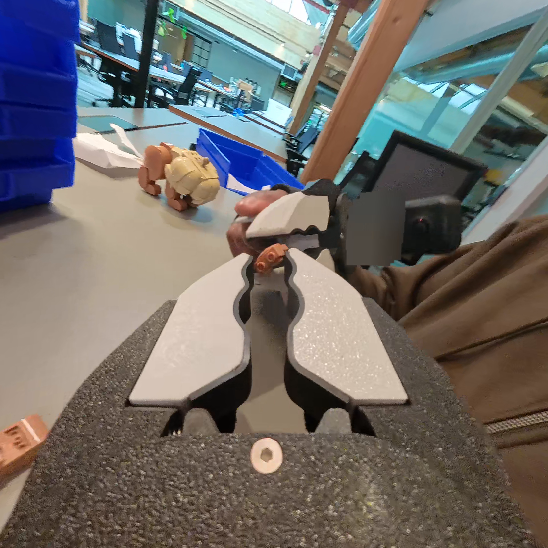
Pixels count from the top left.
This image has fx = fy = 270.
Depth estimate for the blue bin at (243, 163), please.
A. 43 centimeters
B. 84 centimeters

B

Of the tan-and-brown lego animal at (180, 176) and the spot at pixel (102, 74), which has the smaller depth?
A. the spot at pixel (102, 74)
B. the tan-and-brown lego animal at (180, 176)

B

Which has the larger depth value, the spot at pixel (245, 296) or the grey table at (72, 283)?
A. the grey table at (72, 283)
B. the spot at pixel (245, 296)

A

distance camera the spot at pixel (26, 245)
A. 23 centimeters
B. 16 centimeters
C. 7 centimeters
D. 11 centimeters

A

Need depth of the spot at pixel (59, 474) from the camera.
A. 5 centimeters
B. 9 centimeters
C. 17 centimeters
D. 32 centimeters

A

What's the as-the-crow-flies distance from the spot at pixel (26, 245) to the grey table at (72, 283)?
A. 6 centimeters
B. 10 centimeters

A

